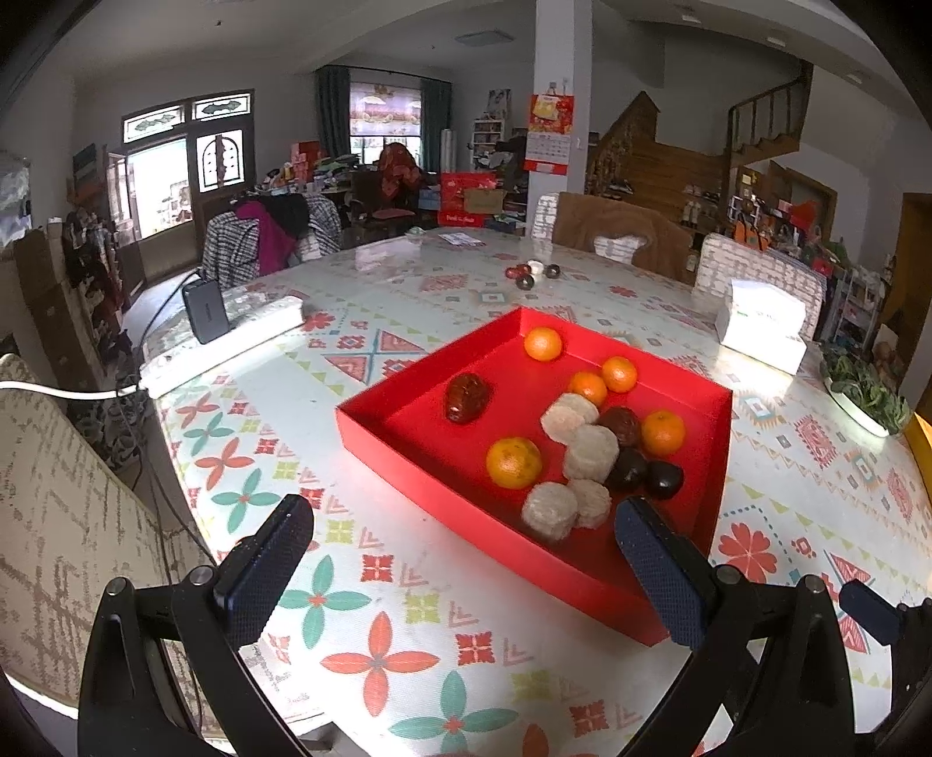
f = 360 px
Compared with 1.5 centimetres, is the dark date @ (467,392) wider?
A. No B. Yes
B

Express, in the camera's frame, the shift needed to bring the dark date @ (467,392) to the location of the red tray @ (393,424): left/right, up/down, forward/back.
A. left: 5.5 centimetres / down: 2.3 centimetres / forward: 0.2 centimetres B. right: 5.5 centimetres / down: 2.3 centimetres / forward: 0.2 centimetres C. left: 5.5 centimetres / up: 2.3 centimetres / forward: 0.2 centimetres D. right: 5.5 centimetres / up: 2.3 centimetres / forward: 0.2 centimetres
A

